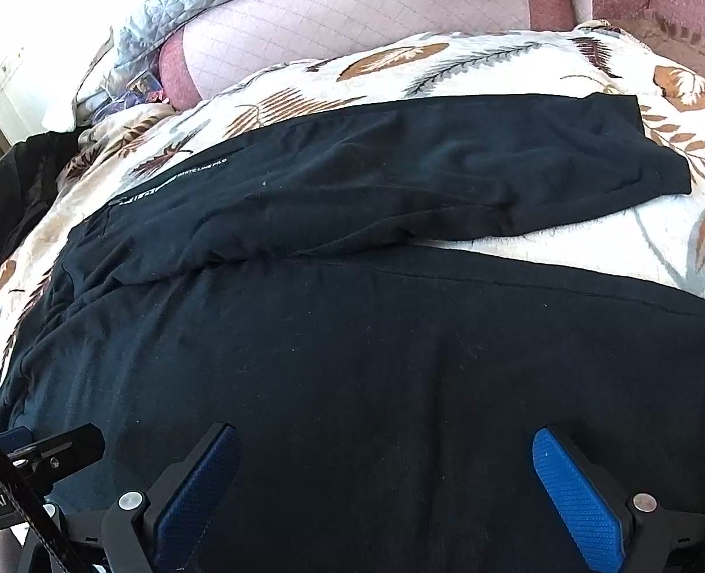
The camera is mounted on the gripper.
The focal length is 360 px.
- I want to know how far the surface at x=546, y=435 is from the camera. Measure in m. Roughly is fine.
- around 0.09 m
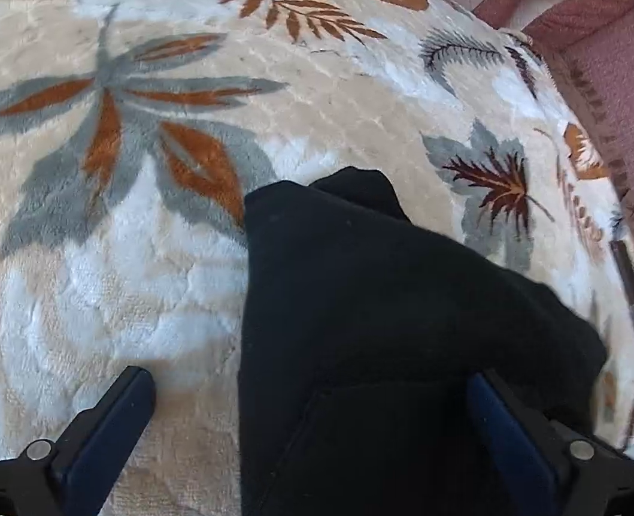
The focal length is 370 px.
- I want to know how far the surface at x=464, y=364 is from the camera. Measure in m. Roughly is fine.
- around 0.12 m
